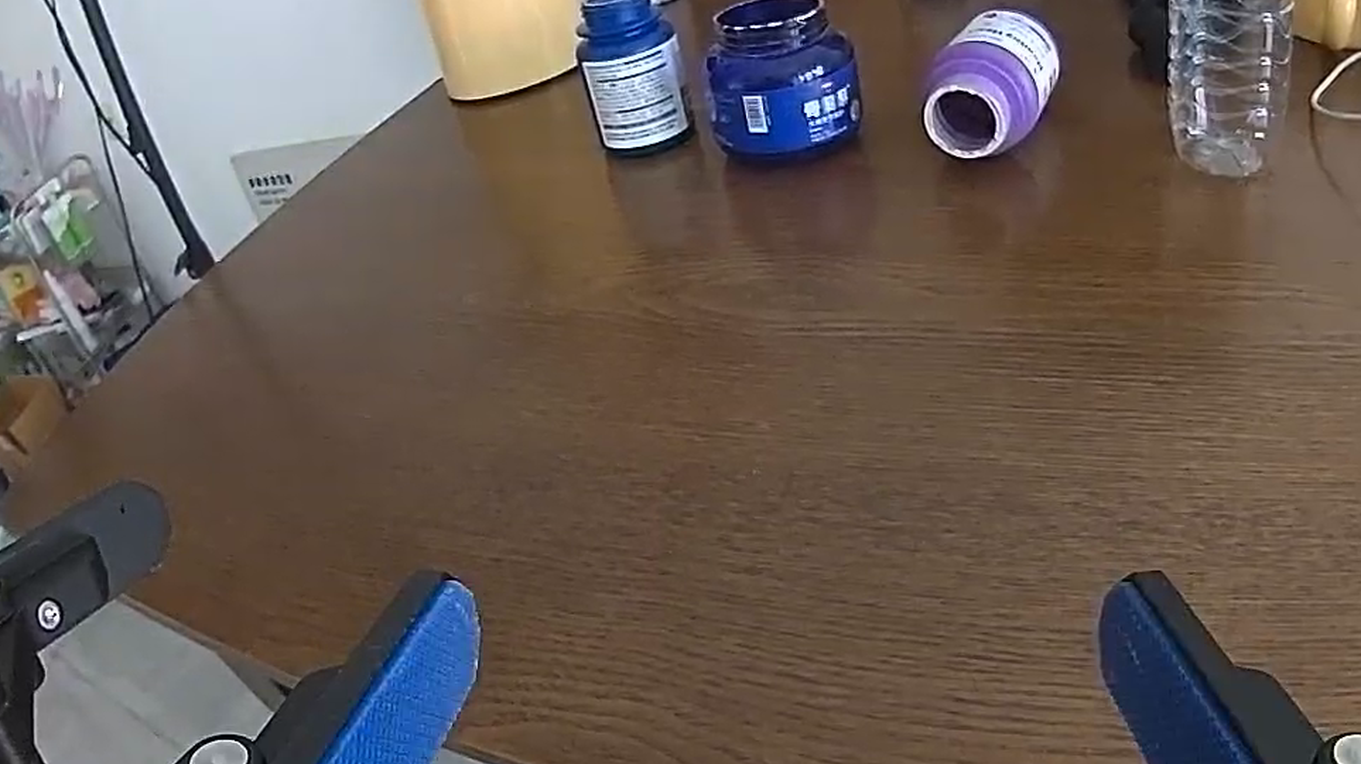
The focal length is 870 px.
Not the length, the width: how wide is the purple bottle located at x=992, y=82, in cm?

6.1 cm

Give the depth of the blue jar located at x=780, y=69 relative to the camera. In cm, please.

44.4 cm

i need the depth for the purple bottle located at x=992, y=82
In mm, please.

413 mm

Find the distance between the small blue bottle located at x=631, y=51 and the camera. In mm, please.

483 mm

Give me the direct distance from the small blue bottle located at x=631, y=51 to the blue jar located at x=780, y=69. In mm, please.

100 mm

